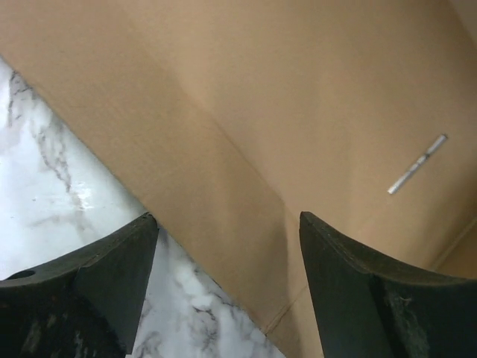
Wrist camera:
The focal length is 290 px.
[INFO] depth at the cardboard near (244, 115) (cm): 16.9
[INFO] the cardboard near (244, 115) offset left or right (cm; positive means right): +0.8
